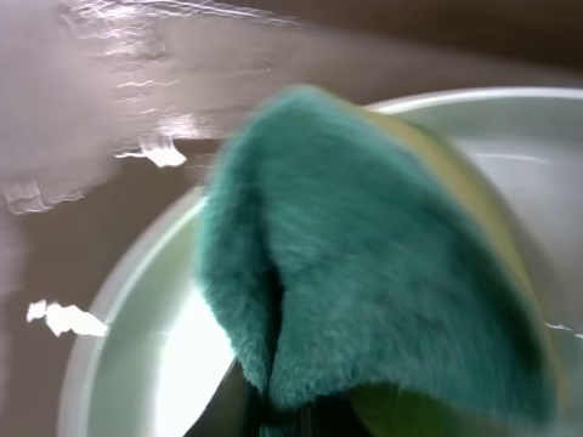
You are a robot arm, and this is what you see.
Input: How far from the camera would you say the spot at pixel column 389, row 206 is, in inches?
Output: 3.6 inches
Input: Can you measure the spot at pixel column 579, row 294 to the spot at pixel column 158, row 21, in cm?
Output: 12.2 centimeters
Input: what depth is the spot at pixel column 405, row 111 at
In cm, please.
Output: 9.1 centimeters
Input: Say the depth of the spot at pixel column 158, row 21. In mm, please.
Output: 95 millimeters
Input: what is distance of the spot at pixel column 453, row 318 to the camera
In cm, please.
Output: 9.5 centimeters
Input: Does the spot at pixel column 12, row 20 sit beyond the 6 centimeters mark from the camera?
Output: yes
